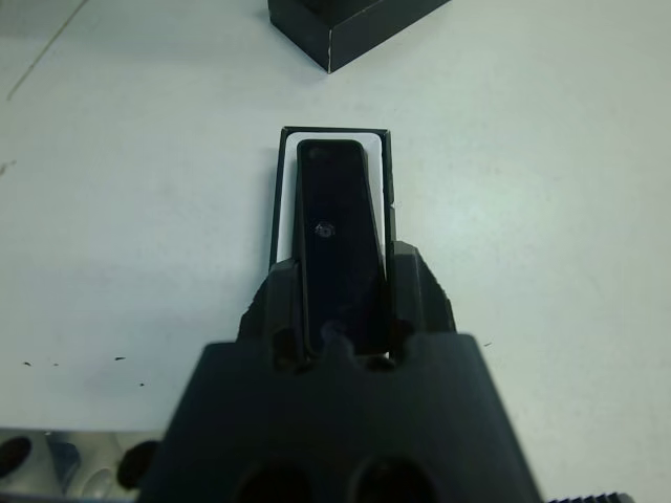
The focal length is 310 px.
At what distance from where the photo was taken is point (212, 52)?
6.97 inches

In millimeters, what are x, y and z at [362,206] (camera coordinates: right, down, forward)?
(6, -23, 114)

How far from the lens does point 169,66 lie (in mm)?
172

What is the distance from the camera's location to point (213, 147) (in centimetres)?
15.8

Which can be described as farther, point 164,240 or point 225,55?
point 225,55

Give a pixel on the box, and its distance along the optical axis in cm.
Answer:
(285, 178), 13.2 cm

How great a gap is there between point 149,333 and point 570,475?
18.1 cm

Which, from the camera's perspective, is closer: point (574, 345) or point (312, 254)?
point (312, 254)

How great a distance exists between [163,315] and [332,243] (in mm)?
82

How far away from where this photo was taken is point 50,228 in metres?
0.139

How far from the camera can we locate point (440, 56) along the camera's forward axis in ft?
0.616

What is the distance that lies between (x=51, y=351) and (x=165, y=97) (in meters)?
0.134

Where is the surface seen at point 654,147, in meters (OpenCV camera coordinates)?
(0.181, -0.072, 0.177)

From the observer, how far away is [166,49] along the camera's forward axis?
176 mm

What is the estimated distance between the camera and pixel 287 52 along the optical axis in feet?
0.592

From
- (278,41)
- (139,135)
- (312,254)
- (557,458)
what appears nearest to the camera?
(312,254)

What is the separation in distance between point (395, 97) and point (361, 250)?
0.382ft

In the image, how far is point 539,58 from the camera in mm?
192
